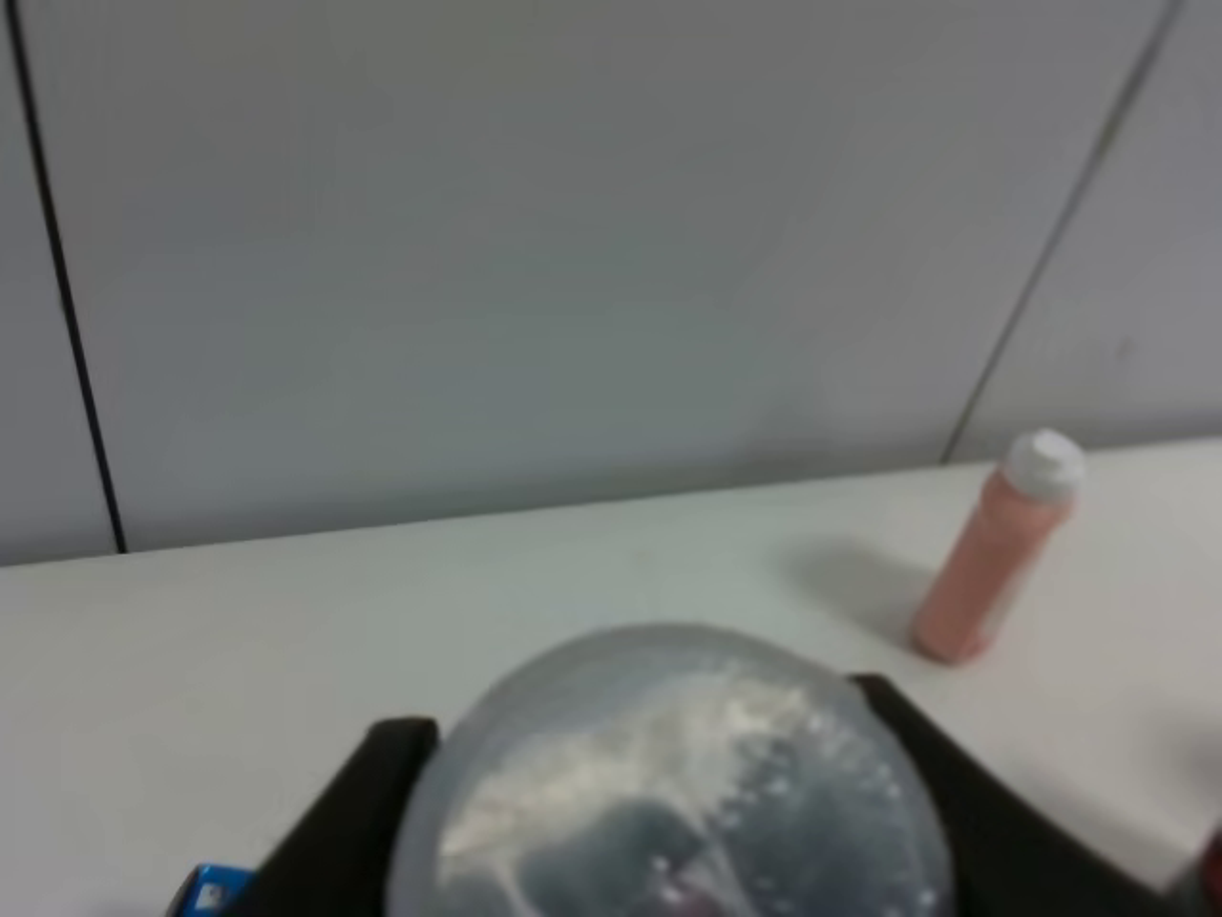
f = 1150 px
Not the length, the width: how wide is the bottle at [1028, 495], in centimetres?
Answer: 3.2 centimetres
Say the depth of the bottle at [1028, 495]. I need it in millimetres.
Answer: 495 millimetres
